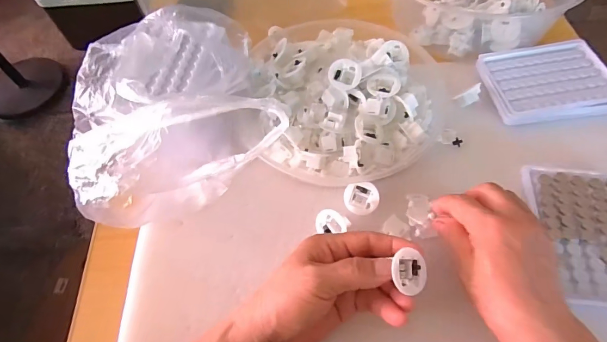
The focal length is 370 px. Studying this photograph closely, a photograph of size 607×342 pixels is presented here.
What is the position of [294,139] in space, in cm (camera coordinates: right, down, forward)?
(-0.9, -3.1, 36.7)

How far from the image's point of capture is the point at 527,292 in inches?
9.71

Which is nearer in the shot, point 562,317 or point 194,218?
point 562,317

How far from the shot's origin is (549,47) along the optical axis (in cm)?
44.3

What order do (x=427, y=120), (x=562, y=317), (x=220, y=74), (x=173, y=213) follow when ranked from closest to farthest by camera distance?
(x=562, y=317)
(x=220, y=74)
(x=173, y=213)
(x=427, y=120)

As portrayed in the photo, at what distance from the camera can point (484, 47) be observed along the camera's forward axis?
18.36 inches

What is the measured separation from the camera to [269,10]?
54.1 centimetres

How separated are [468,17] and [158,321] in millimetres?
477

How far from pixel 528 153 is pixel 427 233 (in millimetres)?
144

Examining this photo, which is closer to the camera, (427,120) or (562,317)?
(562,317)

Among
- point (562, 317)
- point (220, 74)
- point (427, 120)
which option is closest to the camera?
point (562, 317)

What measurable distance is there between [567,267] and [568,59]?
0.256m

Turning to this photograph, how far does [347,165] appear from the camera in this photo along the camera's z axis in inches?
13.97

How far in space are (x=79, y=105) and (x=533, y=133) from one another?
0.449 metres

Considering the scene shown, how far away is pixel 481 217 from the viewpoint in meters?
0.270

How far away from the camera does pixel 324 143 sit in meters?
0.365

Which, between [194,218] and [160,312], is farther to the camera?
[194,218]

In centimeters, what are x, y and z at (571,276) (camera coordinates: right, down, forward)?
(22.5, 8.8, 31.1)

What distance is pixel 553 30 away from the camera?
1.626 feet

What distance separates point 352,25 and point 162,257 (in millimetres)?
348

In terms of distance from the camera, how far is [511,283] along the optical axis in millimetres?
251

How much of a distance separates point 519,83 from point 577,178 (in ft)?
0.403

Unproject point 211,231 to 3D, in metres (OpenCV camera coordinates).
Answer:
(-0.089, 0.059, 0.361)
